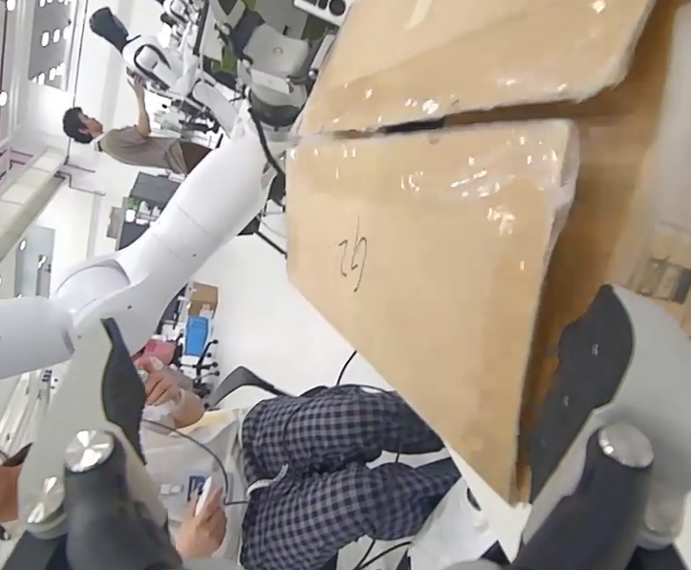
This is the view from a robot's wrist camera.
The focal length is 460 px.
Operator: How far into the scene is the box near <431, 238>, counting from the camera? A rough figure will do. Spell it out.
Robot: one hundred eighty-six millimetres
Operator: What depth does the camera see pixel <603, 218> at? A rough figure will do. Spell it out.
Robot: one hundred thirty millimetres
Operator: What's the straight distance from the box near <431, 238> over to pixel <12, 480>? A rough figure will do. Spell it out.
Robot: one thousand fourteen millimetres
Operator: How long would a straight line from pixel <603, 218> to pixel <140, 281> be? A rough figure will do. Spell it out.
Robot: five hundred thirty-three millimetres
